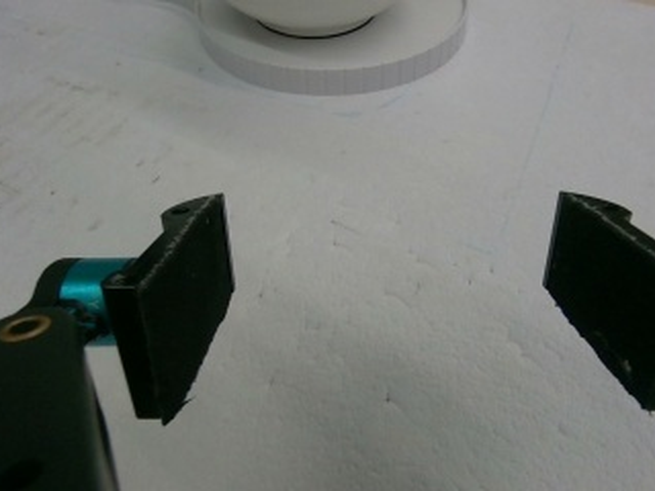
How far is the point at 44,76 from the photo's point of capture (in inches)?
10.15

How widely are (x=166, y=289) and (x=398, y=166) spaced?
141 mm

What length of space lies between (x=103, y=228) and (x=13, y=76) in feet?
0.46

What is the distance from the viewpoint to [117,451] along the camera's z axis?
0.441 ft

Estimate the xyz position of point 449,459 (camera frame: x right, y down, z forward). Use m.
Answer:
(0.035, 0.062, 0.127)

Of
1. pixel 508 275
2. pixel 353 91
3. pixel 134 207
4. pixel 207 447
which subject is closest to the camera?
pixel 207 447

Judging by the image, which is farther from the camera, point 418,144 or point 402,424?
point 418,144

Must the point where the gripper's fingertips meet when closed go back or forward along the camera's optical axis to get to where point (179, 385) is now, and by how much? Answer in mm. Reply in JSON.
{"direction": "back", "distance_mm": 27}

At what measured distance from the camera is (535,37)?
26.3cm

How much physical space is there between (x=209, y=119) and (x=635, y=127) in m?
0.21

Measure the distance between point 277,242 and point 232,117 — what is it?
85 millimetres

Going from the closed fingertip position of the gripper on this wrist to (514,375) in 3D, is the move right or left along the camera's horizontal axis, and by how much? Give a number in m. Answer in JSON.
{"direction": "right", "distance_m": 0.045}

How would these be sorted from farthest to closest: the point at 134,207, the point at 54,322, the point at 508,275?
the point at 134,207
the point at 508,275
the point at 54,322

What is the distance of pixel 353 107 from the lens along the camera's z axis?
0.23 metres

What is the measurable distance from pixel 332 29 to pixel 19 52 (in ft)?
0.62

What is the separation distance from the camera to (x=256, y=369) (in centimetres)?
14.7

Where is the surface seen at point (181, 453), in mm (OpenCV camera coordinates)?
(-43, 61, 133)

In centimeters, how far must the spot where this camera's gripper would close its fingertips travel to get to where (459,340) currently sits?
5.4

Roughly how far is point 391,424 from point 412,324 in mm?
35

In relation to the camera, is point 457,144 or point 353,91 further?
point 353,91

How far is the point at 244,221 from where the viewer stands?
0.18 metres

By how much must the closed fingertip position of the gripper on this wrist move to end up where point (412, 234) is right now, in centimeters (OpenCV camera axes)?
(1.9, -1.1, 6.5)

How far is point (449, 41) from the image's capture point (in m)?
0.24

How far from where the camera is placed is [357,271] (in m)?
0.17

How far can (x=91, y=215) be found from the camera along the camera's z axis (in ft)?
0.63

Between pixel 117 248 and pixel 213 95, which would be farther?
pixel 213 95

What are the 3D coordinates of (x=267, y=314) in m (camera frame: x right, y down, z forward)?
(-0.021, 0.024, 0.159)
